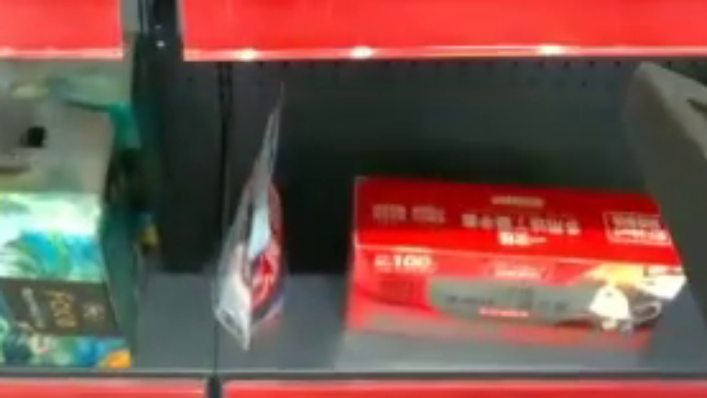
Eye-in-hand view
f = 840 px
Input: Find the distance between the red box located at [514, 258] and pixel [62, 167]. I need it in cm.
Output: It comes to 32 centimetres.
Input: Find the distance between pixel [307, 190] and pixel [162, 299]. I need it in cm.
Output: It comes to 17 centimetres.
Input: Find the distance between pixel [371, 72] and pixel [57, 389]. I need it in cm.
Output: It comes to 38 centimetres.
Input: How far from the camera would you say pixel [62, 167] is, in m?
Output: It's 0.52 metres away.
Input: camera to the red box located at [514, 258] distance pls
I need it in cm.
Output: Maybe 61 centimetres.
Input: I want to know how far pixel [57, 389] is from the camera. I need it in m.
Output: 0.63 metres from the camera.
